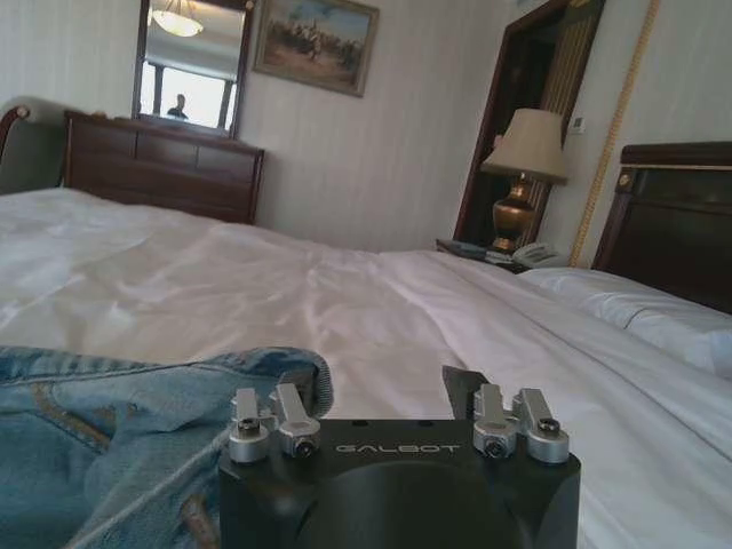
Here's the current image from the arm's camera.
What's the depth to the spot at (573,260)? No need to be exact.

Roughly 213 cm from the viewpoint.

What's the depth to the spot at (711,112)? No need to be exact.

Roughly 155 cm from the viewpoint.

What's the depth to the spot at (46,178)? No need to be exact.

Roughly 289 cm from the viewpoint.

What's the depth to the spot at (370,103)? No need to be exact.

Roughly 332 cm from the viewpoint.

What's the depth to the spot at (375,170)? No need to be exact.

Roughly 346 cm from the viewpoint.

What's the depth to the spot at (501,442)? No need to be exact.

Roughly 13 cm from the viewpoint.

